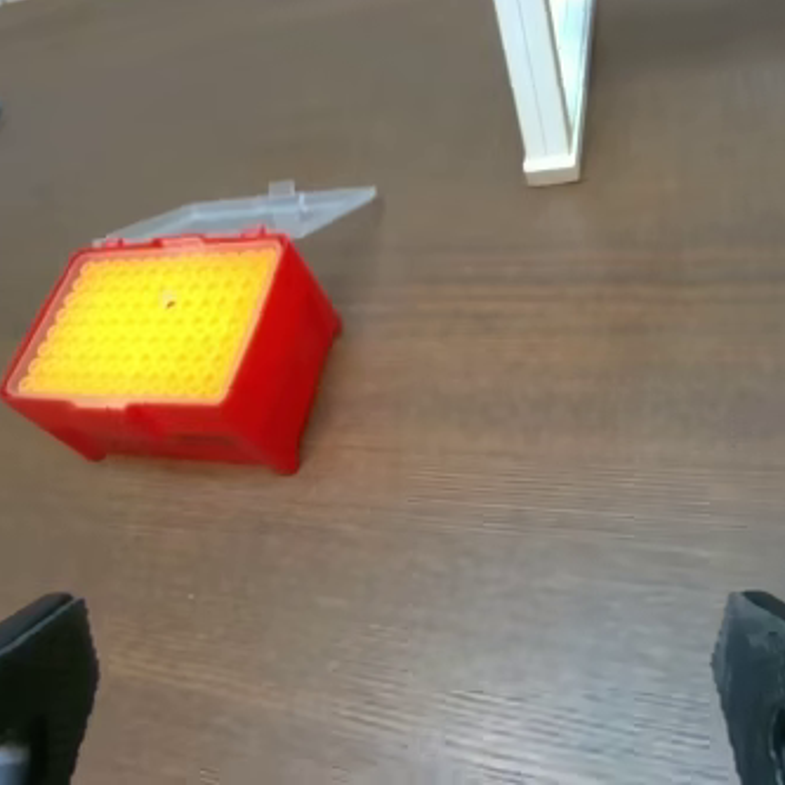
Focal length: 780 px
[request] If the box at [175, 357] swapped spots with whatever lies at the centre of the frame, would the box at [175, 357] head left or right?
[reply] right
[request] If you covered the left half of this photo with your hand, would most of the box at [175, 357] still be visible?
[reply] no
